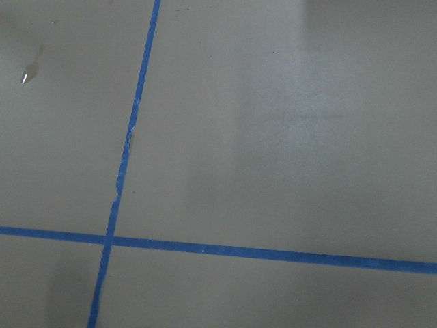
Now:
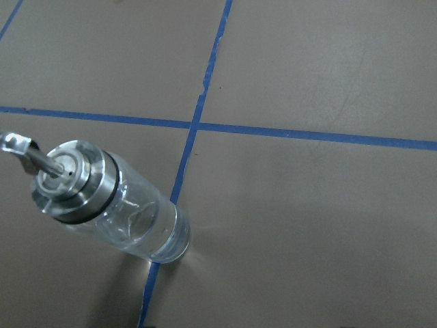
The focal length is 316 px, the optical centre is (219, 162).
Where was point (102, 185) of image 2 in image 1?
out of view
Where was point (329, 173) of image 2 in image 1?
[248, 299]
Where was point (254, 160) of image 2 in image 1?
[171, 284]
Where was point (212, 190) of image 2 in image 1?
[128, 323]
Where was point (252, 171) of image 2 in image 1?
[169, 298]
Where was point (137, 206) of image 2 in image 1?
out of view
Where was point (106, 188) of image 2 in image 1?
out of view
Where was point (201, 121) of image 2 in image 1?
[115, 234]
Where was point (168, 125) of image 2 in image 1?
[81, 241]
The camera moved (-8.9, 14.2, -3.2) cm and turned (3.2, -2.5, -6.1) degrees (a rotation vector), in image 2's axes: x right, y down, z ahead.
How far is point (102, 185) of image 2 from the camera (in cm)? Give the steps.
Same point in image 1: out of view, so can't triangulate
Depth ≈ 19.4 cm
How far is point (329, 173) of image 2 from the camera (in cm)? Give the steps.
Same point in image 1: (248, 299)
Lens distortion: small
With the camera's turn undone = (248, 299) rotated by (-3.2, 2.5, 6.1) degrees = (247, 324)
Shift in y = 324 − 173 = 151 px
Pixels from centre = 324 − 162 = 162 px
Depth = (focal length × move down − pixels from centre × move ahead) / shift = (316 × 14.2 − 162 × (-3.2)) / 151 = (4487.2 − (-518.4)) / 151 = 5005.6 / 151 = 33.1 cm
